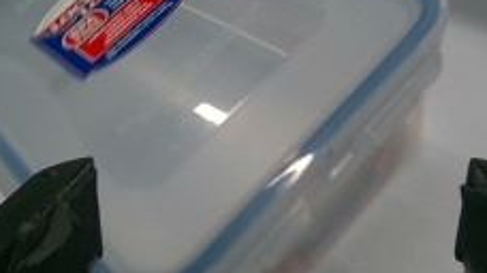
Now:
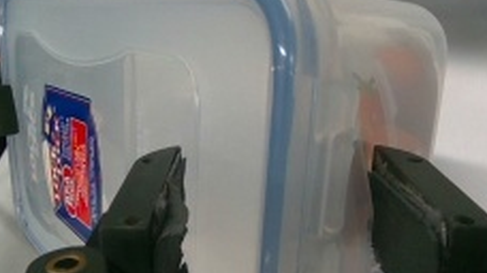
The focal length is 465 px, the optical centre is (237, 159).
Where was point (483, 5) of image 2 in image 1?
out of view
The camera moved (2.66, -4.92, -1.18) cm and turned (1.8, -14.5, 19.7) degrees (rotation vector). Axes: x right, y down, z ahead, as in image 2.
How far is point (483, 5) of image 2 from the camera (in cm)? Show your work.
Match in image 1: out of view, so can't triangulate
Depth ~ 18.8 cm
